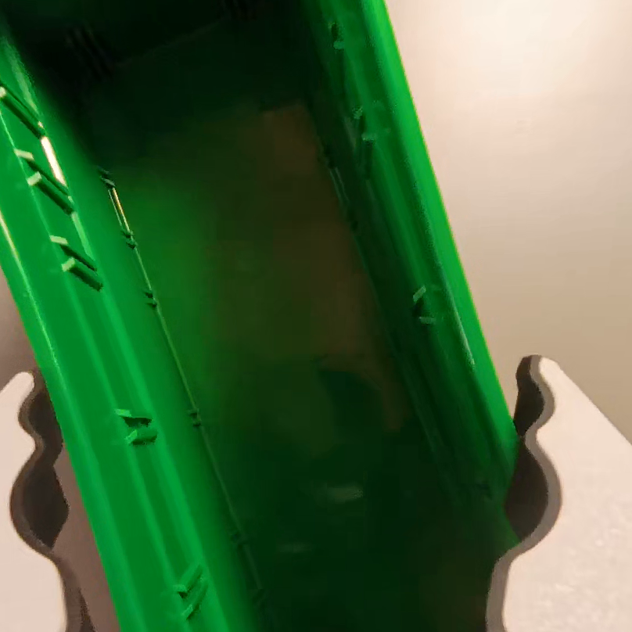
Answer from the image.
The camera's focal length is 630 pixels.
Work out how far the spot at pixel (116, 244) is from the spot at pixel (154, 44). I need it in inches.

Looks like 3.0 in.

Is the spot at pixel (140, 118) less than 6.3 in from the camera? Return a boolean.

False

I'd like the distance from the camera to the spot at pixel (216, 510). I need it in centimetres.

20.0 cm or so.

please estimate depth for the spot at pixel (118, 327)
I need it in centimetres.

Estimated at 17.7 cm.

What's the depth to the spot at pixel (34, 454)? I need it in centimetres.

Depth: 9.5 cm.

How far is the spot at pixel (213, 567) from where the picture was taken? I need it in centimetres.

That's 17.6 cm.

